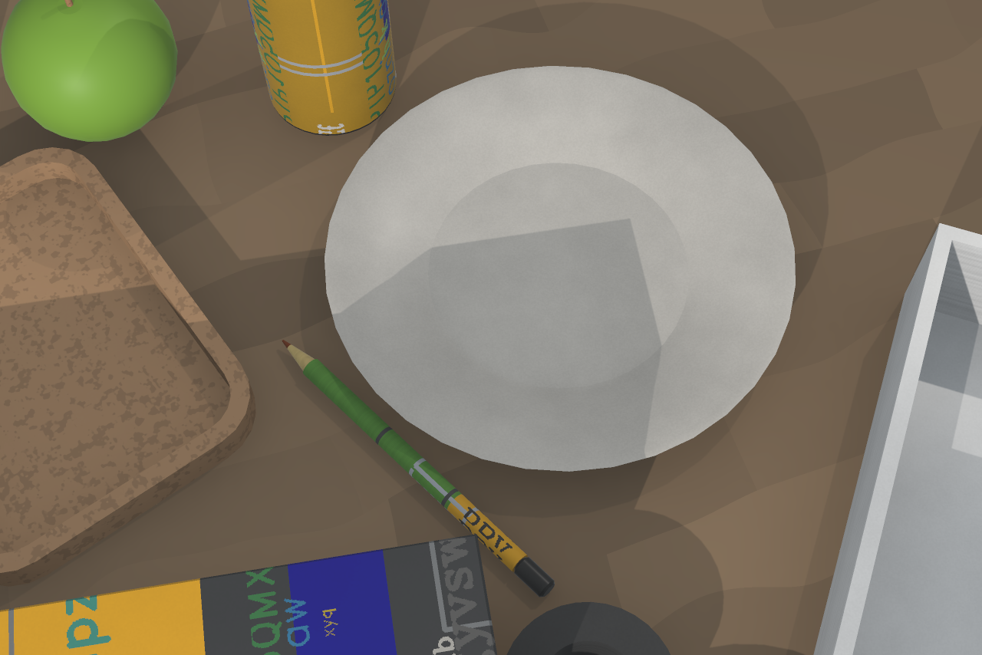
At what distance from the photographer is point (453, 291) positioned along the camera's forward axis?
0.556m

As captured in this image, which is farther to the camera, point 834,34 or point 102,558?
point 834,34

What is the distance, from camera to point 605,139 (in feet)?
1.910

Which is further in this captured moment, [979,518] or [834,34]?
[834,34]

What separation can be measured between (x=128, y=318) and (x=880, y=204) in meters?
0.298

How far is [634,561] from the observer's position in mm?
508

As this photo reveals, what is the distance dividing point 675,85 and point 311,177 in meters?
0.156

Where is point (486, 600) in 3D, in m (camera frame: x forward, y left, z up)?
(0.435, 0.001, -0.082)

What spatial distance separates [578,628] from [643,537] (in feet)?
0.162

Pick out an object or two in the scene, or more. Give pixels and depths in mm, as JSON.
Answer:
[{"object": "pen", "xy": [424, 473], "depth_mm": 517}]

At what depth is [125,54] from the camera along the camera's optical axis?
0.551 m

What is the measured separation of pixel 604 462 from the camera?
1.665 feet

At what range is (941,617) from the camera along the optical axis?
495mm

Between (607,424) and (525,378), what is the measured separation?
37 mm

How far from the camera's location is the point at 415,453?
521 millimetres

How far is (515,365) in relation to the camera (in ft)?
1.773

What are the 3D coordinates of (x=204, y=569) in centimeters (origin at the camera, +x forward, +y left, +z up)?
(50.9, 10.1, -8.5)

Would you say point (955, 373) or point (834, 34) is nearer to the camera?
point (955, 373)
